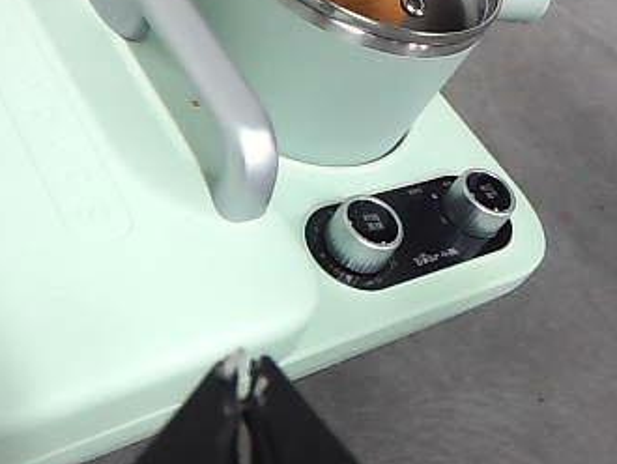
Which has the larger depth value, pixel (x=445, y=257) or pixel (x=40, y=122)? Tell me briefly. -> That would be pixel (x=445, y=257).
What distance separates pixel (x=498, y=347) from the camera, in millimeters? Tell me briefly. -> Its depth is about 493 millimetres.
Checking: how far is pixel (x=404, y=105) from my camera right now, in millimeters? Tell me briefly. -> 420 millimetres from the camera.
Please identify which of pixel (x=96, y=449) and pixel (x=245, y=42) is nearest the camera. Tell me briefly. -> Pixel (x=96, y=449) sits closer.
